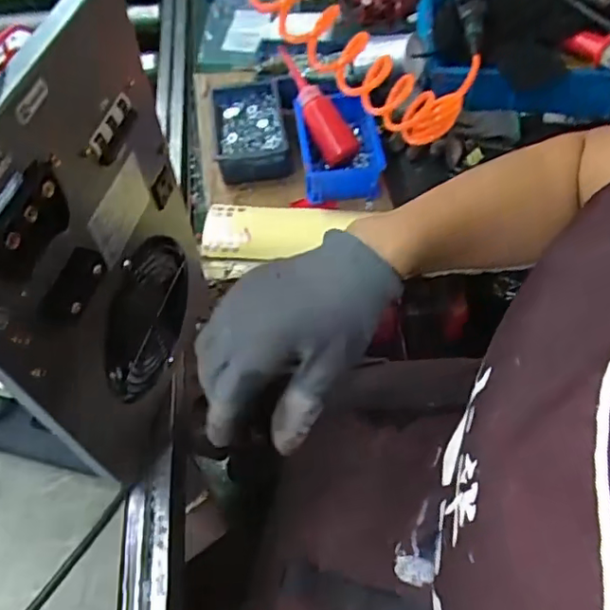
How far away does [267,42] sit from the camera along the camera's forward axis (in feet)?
2.84

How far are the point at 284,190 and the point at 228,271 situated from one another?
0.16 metres

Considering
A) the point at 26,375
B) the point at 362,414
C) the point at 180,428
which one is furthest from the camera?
the point at 180,428

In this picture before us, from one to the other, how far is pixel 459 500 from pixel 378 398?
0.927ft

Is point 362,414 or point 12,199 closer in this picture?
point 12,199

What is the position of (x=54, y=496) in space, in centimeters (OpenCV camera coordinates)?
(-24.4, 18.7, 56.9)

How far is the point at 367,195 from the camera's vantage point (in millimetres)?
745

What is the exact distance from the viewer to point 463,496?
254 mm

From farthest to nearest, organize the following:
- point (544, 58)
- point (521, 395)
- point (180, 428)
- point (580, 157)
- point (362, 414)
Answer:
1. point (544, 58)
2. point (180, 428)
3. point (362, 414)
4. point (580, 157)
5. point (521, 395)

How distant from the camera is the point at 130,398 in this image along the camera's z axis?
51.7 centimetres

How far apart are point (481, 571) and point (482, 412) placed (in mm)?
73

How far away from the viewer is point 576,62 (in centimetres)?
78.3

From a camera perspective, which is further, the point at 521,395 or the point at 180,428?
the point at 180,428

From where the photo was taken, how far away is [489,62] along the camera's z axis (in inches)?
29.97

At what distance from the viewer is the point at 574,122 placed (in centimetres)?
81.3

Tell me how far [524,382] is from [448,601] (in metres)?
0.10

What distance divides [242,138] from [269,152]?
41 mm

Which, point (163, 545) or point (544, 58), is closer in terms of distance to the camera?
point (163, 545)

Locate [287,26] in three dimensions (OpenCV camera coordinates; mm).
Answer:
(-25, -394, 826)

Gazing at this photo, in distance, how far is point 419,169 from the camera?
0.79m

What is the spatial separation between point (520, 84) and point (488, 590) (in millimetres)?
718

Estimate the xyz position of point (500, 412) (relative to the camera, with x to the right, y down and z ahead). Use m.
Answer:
(0.085, 0.046, 0.252)

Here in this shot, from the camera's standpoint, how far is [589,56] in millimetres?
782
